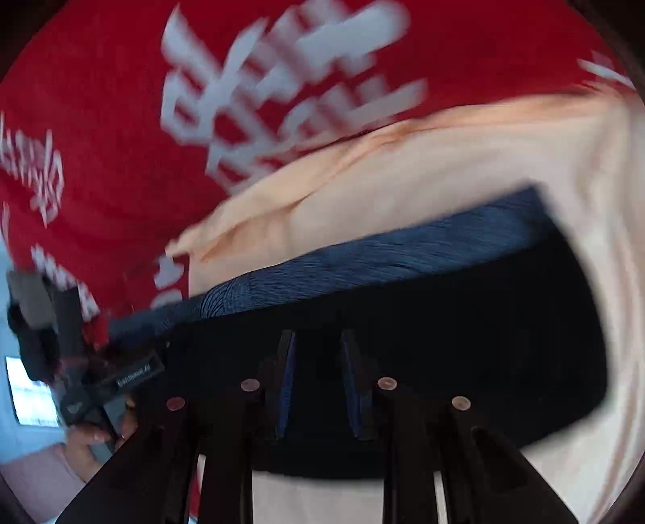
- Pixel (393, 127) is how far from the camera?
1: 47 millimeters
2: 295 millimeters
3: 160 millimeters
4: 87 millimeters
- 3
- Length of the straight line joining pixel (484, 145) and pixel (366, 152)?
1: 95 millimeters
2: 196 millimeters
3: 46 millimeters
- 1
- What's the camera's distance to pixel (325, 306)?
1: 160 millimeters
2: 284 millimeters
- 1
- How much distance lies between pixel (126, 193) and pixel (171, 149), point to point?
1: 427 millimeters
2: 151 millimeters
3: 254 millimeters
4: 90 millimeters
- 4
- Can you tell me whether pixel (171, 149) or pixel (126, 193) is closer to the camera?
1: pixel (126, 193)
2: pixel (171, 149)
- 2
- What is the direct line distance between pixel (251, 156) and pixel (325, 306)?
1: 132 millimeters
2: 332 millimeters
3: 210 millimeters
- 1
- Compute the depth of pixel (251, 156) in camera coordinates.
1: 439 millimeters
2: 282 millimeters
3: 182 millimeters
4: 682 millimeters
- 3
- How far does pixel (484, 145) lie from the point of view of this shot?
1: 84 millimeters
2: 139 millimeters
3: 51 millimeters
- 2
